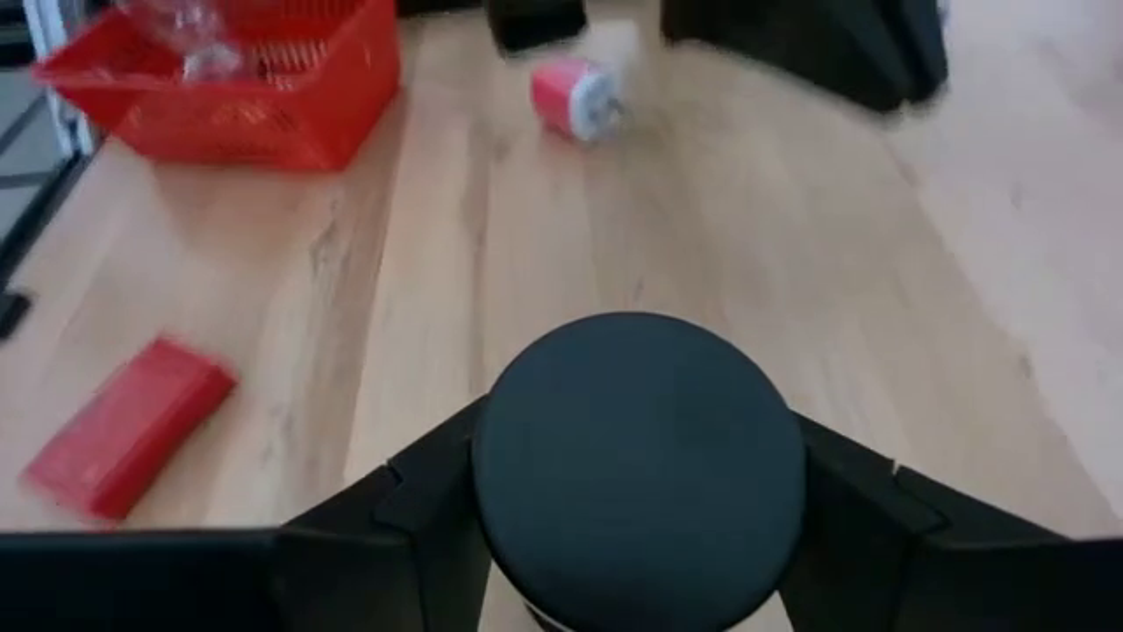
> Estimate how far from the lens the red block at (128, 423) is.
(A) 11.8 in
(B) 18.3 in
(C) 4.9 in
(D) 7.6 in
(D) 7.6 in
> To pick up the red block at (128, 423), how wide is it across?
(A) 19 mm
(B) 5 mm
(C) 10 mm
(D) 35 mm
(D) 35 mm
